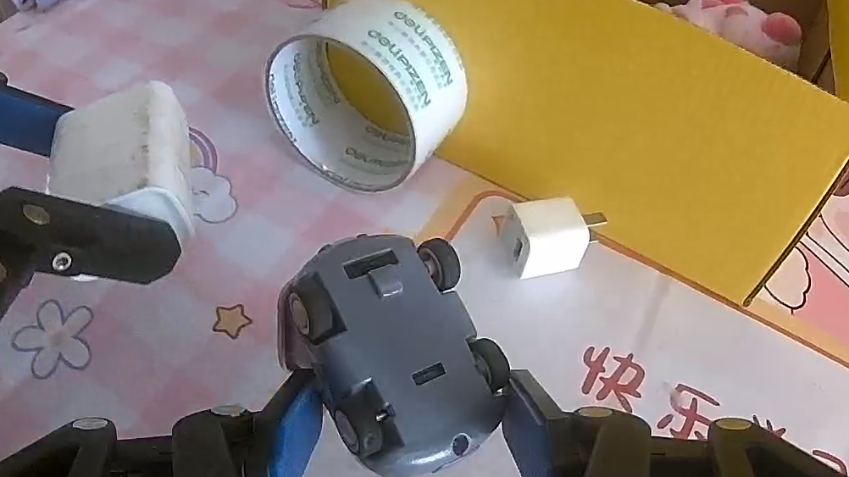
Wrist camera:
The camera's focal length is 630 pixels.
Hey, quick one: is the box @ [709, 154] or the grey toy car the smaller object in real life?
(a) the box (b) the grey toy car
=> b
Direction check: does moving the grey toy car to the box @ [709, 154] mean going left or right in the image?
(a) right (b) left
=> a
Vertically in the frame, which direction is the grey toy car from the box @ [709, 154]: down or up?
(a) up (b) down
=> b
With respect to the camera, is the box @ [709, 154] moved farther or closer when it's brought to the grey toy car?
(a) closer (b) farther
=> a
